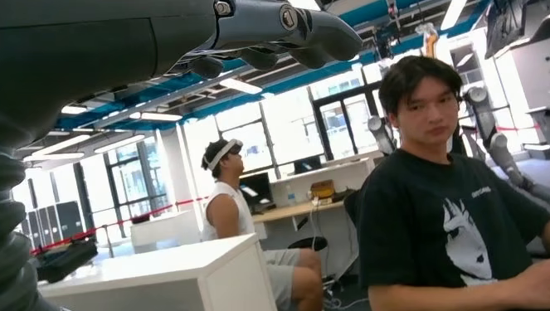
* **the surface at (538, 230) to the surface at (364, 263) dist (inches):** 17.0
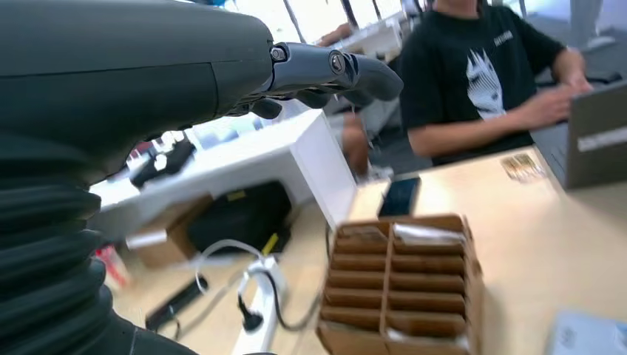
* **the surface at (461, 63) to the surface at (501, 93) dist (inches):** 5.5
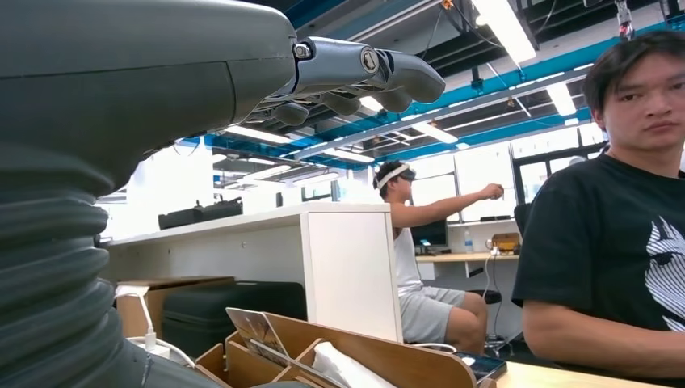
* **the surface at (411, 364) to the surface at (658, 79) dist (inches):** 26.8
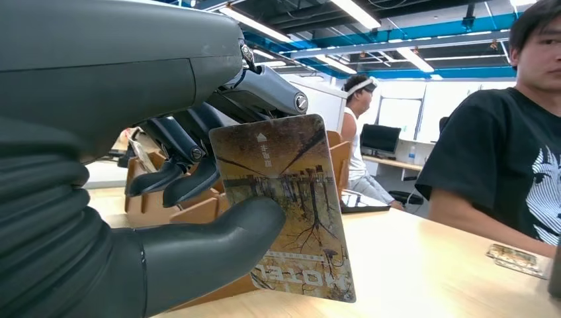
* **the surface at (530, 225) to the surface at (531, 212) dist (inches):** 1.0
